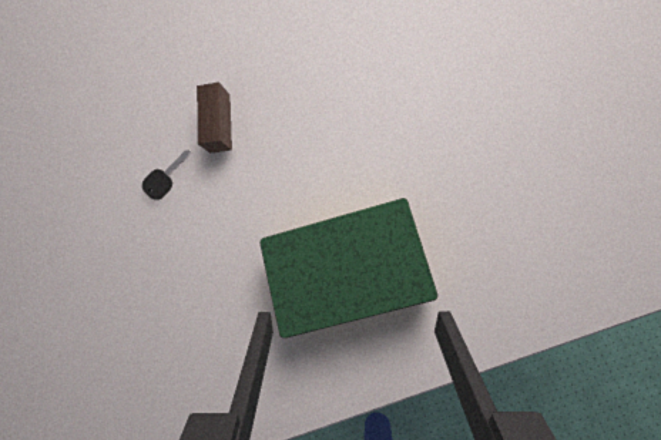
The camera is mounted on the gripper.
Q: how far is the sponge at (346, 268) in front of gripper along the direction its pointing
A rough figure will do. Write numbers in words.
A: Six centimetres
Q: The gripper must shift which way to line up with the block at (214, 117), left or right?
A: Left
Q: how much to nudge the hand left or right for the key at (161, 178)
A rough figure will do. Write numbers in words.
A: Left by seventeen centimetres
Q: Hey, is the spot at (579, 201) within 9 centimetres of your fingertips right now?
A: No
Q: From the fingertips, how far forward (along the gripper axis) is the block at (214, 117)? A rough figure will do. Write numbers in words.
A: Sixteen centimetres
Q: Identify whether the spot at (30, 261) is left or right of the gripper in the image.
A: Left
Q: How far ahead of the fingertips, along the approach axis, is the key at (161, 178)? A rough figure will do. Write numbers in words.
A: Fifteen centimetres
Q: In the approach direction, what's the distance between the fingertips and the spot at (30, 261)? A rough figure will do. Write numbers in words.
A: Twelve centimetres
